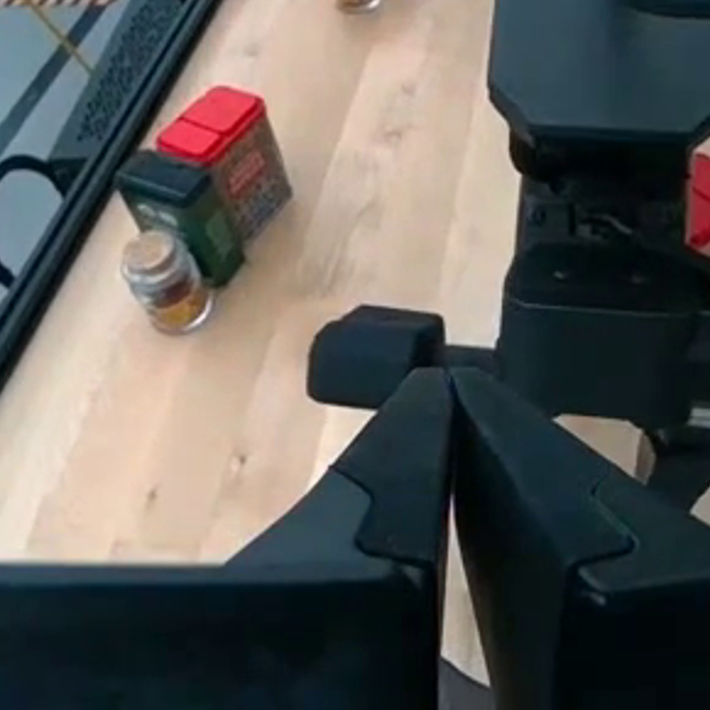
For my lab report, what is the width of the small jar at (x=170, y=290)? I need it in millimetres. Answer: 38 millimeters
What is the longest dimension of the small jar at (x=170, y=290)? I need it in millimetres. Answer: 64 millimeters
